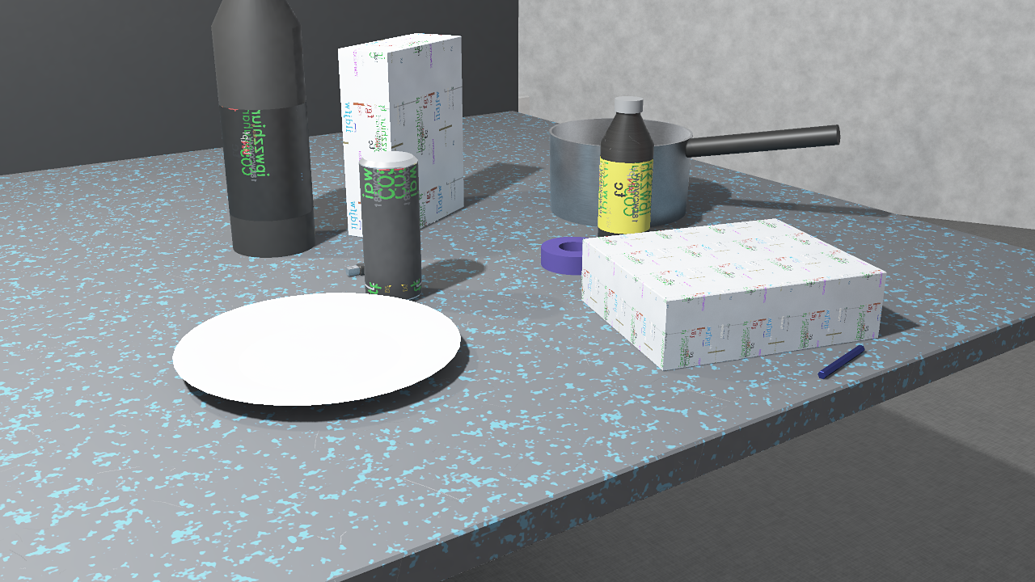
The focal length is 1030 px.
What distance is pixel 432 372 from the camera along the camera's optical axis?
77.9 cm

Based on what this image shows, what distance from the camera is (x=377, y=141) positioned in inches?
43.23

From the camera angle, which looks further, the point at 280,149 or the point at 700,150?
the point at 700,150

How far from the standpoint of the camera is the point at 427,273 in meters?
1.035

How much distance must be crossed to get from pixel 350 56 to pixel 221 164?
1.532ft

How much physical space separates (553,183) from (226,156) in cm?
37.9

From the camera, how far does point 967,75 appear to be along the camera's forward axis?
12.082 ft

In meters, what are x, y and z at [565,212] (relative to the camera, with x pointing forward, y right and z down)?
(1.210, 0.056, -0.092)

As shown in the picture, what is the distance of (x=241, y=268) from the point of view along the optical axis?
104.8 cm

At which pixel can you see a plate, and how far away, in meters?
(316,349), 0.847 meters

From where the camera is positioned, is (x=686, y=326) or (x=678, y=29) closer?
(x=686, y=326)

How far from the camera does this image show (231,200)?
3.531 ft

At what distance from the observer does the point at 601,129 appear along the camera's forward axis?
1.306m

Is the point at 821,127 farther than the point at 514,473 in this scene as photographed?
Yes

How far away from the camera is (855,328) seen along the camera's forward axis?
0.870 m

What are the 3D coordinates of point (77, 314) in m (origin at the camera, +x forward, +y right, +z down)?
(0.929, -0.396, 0.021)

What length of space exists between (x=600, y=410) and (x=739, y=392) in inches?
4.41

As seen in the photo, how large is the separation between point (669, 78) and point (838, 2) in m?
0.696
